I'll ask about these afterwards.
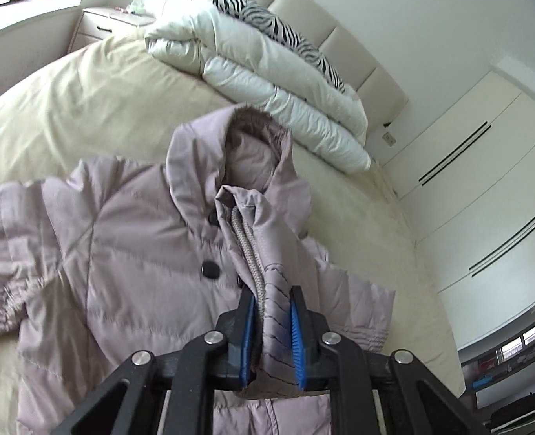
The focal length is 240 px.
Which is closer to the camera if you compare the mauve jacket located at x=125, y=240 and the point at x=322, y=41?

The mauve jacket located at x=125, y=240

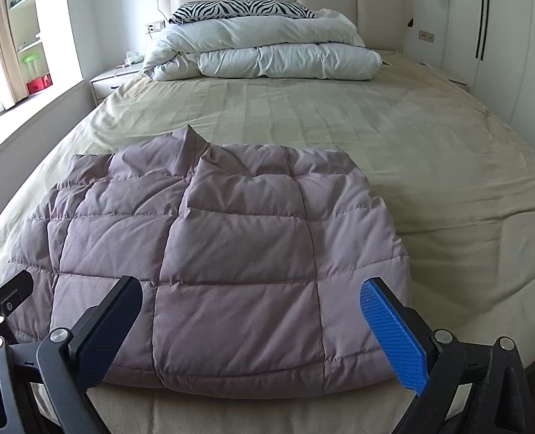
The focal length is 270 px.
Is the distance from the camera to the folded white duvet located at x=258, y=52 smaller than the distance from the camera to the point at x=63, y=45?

Yes

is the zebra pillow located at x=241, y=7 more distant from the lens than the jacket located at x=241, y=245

Yes

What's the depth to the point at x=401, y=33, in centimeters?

130.2 cm

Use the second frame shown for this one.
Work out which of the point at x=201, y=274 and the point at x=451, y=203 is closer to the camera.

The point at x=201, y=274

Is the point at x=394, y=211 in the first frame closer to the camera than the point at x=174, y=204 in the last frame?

No

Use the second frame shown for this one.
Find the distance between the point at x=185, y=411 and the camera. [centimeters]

18.2 cm

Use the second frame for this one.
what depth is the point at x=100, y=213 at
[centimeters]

25.9 cm

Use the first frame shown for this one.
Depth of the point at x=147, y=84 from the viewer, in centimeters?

46.7 cm

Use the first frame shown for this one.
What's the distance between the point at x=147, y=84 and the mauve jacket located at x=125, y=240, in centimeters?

44.9 cm

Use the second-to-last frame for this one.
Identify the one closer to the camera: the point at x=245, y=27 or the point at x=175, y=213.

The point at x=175, y=213

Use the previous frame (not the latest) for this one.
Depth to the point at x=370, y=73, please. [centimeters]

141.8 cm

